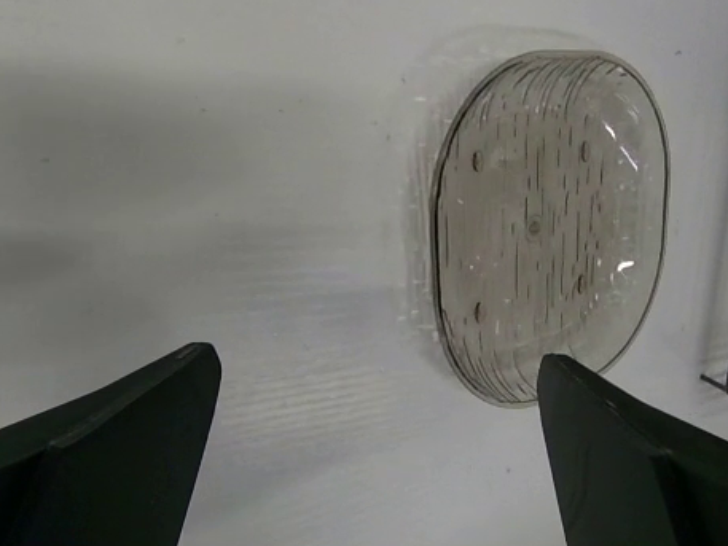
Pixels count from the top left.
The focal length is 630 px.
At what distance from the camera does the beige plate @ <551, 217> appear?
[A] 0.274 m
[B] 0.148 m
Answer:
[A]
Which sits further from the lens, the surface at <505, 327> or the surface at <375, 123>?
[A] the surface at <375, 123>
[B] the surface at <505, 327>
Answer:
[B]
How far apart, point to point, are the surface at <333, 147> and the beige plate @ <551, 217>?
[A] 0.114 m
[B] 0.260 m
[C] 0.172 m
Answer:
[A]
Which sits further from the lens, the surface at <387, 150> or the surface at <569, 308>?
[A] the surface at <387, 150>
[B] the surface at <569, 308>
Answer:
[B]
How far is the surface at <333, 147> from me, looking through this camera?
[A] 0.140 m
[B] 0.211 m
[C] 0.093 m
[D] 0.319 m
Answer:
[B]
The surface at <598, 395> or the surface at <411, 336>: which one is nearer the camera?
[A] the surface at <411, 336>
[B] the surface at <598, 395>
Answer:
[B]
